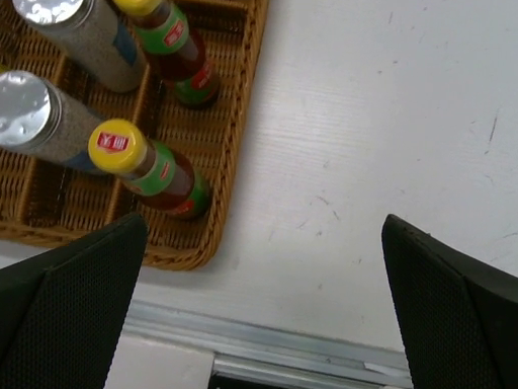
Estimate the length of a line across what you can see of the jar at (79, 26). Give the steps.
Actual size ~ 5.4 cm
Opposite edges: (59, 47), (105, 1)
Size in the image = sqrt((105 - 59)**2 + (47 - 1)**2) = 65 px
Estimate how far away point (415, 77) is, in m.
0.452
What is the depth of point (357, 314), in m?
0.417
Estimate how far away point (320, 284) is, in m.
0.421
